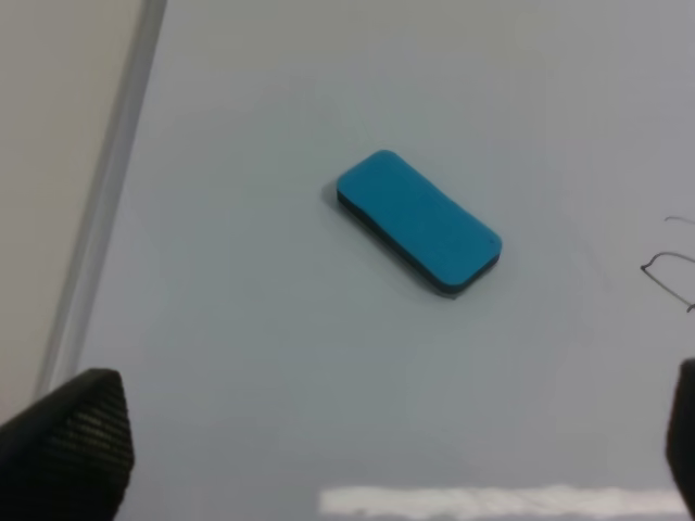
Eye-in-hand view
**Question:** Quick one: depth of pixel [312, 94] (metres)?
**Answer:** approx. 0.456 meters

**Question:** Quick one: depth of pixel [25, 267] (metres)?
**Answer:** approx. 0.384 meters

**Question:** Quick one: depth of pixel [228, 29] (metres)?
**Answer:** approx. 0.490 meters

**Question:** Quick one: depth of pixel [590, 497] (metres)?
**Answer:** approx. 0.322 meters

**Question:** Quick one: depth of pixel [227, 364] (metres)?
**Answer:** approx. 0.355 meters

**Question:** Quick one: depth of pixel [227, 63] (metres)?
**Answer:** approx. 0.471 meters

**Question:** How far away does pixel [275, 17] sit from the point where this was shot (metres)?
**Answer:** approx. 0.497 meters

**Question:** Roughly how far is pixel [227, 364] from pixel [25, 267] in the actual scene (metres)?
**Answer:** approx. 0.135 meters

